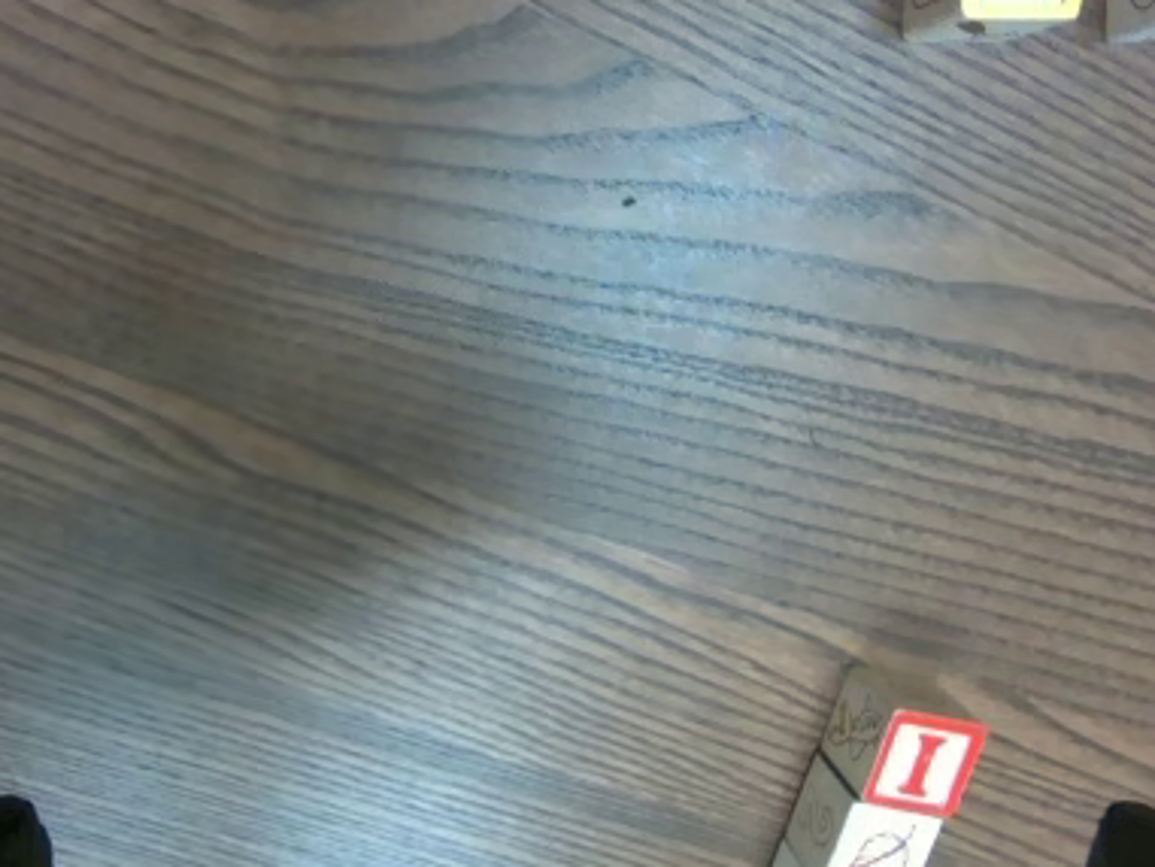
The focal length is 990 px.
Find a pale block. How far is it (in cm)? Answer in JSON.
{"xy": [989, 4], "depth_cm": 22.4}
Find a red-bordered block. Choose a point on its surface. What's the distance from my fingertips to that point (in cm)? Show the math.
Where the fingertips would meet: pixel (543, 857), depth ≈ 9.5 cm
Red-bordered block: pixel (929, 750), depth ≈ 27.5 cm
Forward = object depth − fingertip depth = 27.5 − 9.5 = 18.0 cm
Right of the fingertips ≈ 10.6 cm
Down from the fingertips ≈ 3.4 cm
Distance = √(forward² + right² + down²) = √(18.0² + 10.6² + 3.4²) = 21.2 cm
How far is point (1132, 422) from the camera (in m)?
0.290
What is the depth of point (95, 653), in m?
0.268
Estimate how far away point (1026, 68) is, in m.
0.259
